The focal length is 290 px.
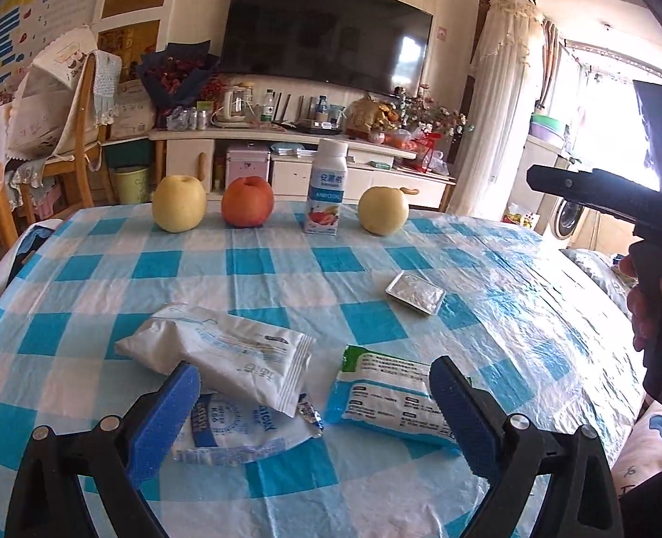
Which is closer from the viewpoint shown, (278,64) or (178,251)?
(178,251)

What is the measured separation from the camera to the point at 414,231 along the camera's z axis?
1.643 ft

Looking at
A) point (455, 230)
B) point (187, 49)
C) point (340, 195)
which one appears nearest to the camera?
point (340, 195)

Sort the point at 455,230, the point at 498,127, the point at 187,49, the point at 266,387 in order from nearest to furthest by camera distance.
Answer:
the point at 266,387
the point at 455,230
the point at 187,49
the point at 498,127

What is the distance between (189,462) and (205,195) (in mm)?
330

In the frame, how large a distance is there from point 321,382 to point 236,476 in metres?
0.097

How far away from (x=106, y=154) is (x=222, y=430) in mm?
1646

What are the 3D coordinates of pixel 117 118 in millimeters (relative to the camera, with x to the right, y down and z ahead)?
(-1118, -825, 1059)

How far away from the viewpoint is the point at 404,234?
479 millimetres

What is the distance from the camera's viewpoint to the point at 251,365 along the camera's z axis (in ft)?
0.577

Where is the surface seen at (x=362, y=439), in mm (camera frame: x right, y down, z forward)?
(24, 117, 173)

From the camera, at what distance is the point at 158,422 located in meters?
0.068

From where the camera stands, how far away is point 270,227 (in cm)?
40.8

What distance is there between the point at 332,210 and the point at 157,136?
1.230 m

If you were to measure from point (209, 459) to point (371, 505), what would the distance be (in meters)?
0.102

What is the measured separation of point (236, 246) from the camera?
13.83 inches

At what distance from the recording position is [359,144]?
1435 millimetres

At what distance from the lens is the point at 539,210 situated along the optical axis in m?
1.862

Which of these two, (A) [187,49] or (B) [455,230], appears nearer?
(B) [455,230]

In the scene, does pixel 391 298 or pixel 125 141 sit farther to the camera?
pixel 125 141

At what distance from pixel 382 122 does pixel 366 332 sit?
1.623m

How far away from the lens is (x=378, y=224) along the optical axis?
433mm

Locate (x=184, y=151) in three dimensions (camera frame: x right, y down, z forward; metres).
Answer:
(-0.704, -0.584, 1.192)
